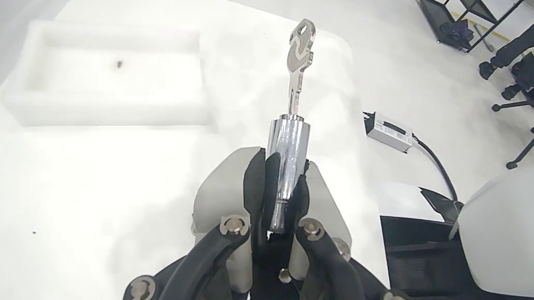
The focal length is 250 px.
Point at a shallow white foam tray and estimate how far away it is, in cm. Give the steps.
Position in the image: (76, 73)
Edges: (12, 73), (201, 72)
Span in pixels = sqrt((201 - 12)^2 + (73 - 72)^2) = 189 px
True span: about 25.9 cm
Depth = focal length * true span / span in pixels = 250 * 25.9 / 189 = 34.3 cm
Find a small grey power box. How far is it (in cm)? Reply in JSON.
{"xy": [380, 127], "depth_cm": 135.0}
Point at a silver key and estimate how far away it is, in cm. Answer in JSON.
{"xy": [300, 56], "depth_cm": 11.7}
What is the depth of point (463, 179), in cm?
144.9
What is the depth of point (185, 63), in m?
0.423
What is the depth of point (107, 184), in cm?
31.3
